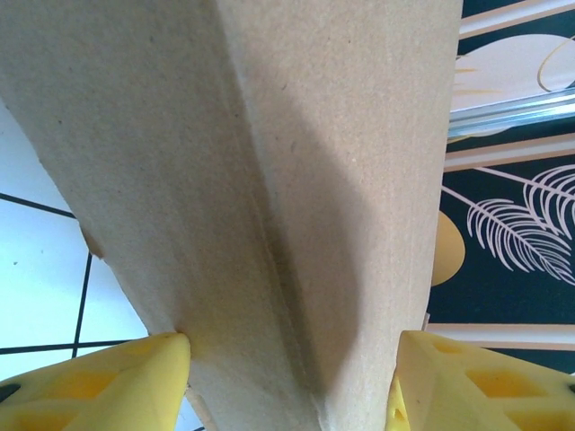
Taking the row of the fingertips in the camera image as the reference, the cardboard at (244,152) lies above it.
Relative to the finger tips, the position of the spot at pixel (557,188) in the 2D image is higher.
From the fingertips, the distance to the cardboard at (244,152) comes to 0.062 m.
